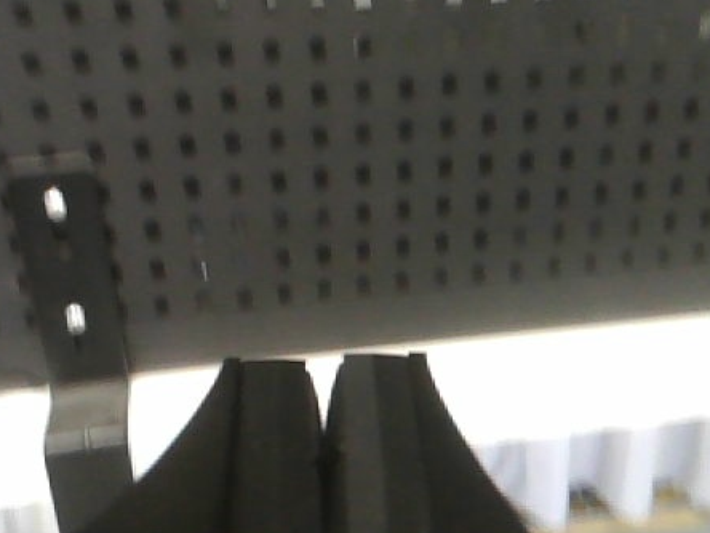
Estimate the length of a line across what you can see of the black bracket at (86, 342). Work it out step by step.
True size ≈ 3.0 cm
Endpoints: (43, 349), (122, 337)
Size in the image = √((122 - 43)² + (349 - 337)²) = 80 px
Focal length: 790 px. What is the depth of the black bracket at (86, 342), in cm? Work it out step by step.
Depth = focal length · true size / size in the image = 790 · 3.0 / 80 = 29.6 cm
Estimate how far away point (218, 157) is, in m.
0.287
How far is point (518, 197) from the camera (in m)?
0.311
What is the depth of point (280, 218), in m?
0.300
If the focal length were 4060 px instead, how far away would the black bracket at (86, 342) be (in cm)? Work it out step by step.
Depth = focal length · true size / size in the image = 4060 · 3.0 / 80 = 152.2 cm
